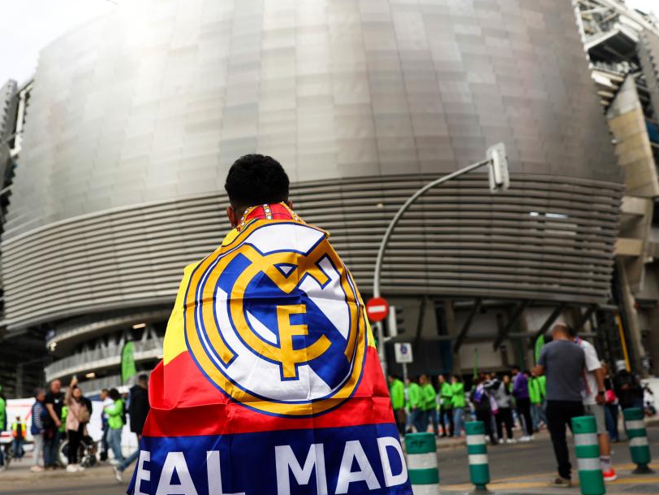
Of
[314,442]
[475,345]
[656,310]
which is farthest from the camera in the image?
[656,310]

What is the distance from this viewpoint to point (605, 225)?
31.9 metres

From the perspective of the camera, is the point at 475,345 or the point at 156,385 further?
the point at 475,345

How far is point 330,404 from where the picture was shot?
216cm

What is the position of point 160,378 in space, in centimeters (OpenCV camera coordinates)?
(-56, 43, 220)

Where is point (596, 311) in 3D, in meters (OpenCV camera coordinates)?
(16.10, 3.89, 41.59)

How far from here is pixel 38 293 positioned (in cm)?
3363

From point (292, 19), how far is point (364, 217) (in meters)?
9.97

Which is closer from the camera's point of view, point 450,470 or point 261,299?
point 261,299

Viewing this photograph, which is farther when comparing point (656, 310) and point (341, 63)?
point (656, 310)

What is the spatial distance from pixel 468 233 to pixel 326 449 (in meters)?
28.0

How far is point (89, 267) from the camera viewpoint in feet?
104

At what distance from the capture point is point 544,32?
33.4 m

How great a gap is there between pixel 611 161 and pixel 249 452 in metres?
33.6

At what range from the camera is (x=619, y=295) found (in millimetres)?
41863

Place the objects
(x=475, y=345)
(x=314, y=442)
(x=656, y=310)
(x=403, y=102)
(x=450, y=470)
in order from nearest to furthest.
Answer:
(x=314, y=442) → (x=450, y=470) → (x=403, y=102) → (x=475, y=345) → (x=656, y=310)

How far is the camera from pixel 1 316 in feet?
132

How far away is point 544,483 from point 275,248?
22.0ft

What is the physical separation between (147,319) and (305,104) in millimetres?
12865

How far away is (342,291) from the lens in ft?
7.73

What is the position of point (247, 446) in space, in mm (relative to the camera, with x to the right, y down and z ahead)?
(-248, 603, 2020)

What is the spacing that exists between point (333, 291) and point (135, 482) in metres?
0.90

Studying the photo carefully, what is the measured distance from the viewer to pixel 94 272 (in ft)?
104
